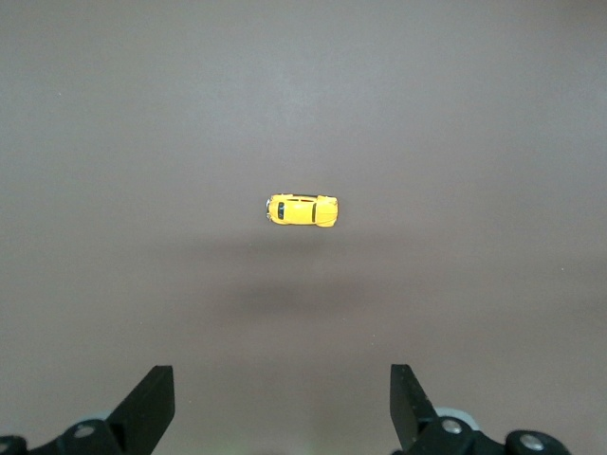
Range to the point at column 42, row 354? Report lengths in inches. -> 24.2 inches.
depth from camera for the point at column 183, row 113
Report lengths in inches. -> 21.6 inches.
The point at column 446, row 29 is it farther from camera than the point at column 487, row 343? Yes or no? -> No.
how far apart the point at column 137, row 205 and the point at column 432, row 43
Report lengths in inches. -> 20.1 inches.
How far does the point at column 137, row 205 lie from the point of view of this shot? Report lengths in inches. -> 22.5 inches.
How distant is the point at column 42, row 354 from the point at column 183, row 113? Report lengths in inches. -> 18.5 inches.
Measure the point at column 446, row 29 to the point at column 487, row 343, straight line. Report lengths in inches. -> 20.4 inches.
